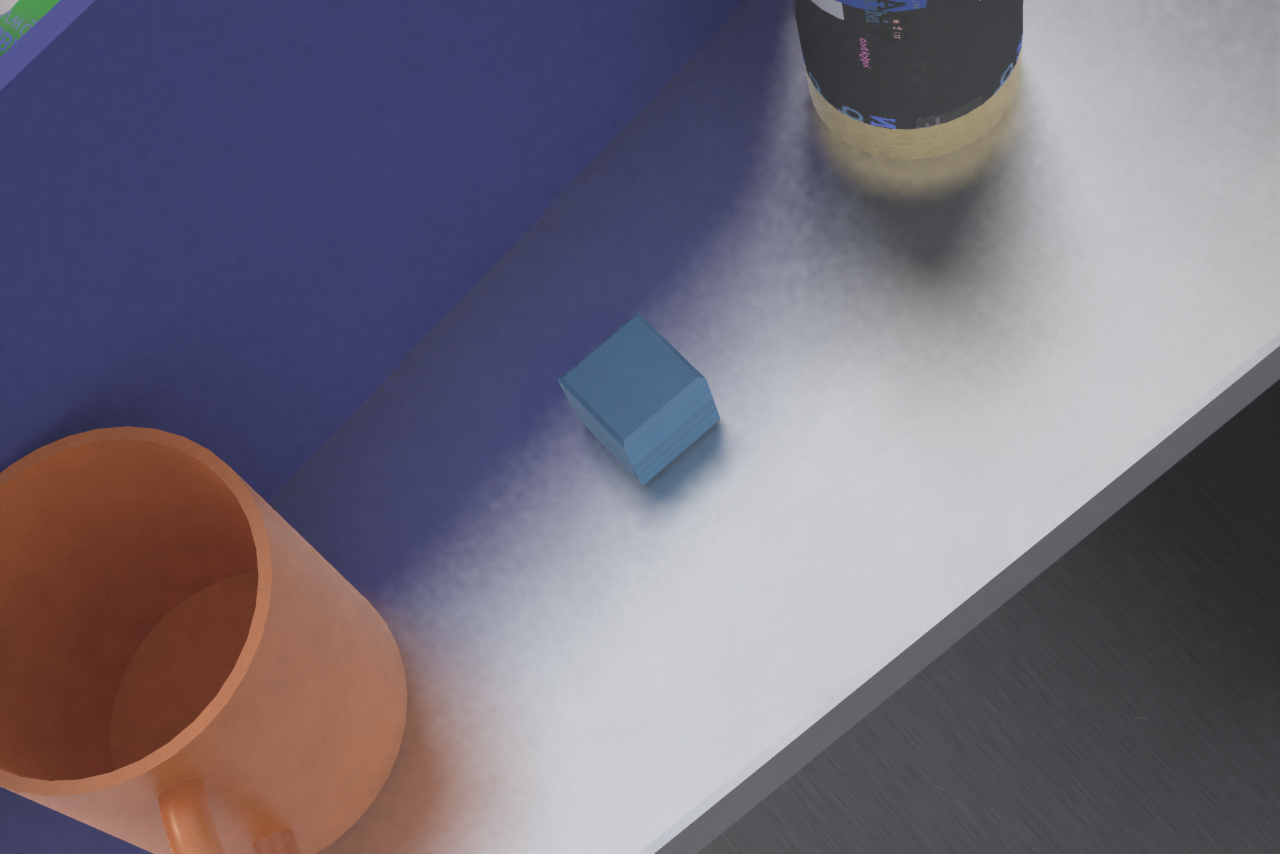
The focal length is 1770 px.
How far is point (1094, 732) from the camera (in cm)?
113.8
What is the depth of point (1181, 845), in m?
1.100
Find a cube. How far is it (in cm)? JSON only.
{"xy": [640, 398], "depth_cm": 44.1}
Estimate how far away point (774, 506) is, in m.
0.451
